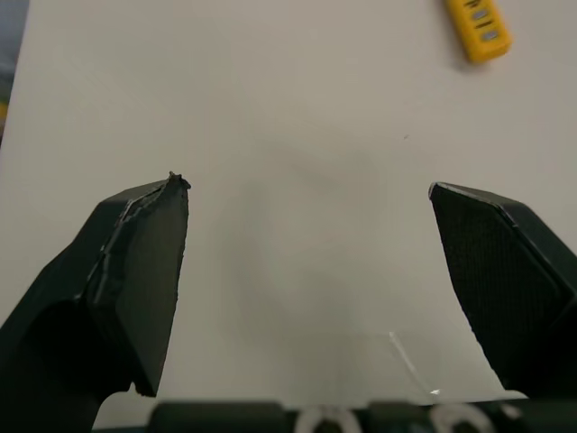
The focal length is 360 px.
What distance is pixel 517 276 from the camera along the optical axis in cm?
6.3

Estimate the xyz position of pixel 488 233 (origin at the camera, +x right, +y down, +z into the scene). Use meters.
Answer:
(0.041, 0.004, 0.072)

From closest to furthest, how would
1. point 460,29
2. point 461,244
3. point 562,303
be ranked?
point 562,303 < point 461,244 < point 460,29

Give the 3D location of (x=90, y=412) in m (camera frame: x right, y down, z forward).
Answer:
(-0.035, 0.035, 0.061)

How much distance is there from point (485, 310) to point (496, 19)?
0.17 meters

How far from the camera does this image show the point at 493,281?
7.0cm

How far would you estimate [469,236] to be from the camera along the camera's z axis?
0.08 meters

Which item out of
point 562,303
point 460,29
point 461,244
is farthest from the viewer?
point 460,29

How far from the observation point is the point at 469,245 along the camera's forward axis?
0.08 meters

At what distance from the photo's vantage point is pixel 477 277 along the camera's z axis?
76 mm

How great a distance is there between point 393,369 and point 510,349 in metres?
0.06

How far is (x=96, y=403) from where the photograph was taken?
63 millimetres

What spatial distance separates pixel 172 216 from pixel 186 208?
0.045ft

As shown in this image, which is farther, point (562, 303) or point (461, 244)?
point (461, 244)

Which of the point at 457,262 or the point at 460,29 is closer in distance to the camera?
the point at 457,262

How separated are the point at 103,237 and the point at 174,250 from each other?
2.5cm

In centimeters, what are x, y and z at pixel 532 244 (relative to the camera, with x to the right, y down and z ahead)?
(4.3, 0.5, 6.2)

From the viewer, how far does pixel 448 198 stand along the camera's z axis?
90mm

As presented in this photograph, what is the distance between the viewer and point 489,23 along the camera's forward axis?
0.18 m

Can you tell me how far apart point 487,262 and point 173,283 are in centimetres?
6.9

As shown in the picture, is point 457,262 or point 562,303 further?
point 457,262

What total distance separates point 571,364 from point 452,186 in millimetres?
46

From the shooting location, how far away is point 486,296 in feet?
0.24
